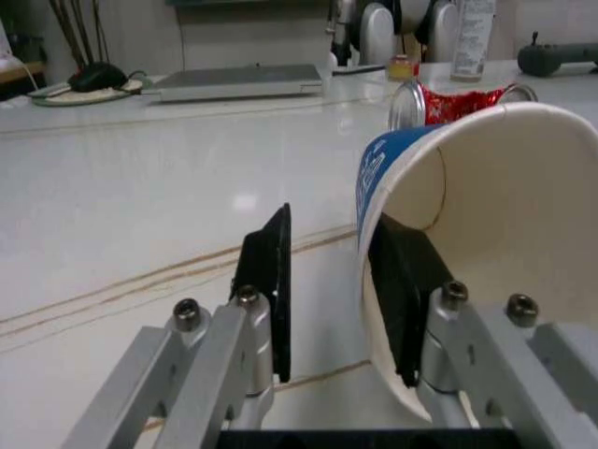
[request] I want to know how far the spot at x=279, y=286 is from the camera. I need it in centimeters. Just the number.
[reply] 9.7
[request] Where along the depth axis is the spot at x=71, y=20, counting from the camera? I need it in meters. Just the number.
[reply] 1.903
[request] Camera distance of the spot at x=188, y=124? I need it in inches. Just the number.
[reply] 16.7
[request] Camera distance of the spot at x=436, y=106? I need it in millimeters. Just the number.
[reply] 286
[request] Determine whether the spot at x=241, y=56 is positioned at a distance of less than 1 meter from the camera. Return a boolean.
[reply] False
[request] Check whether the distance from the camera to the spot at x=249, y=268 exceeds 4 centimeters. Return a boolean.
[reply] True
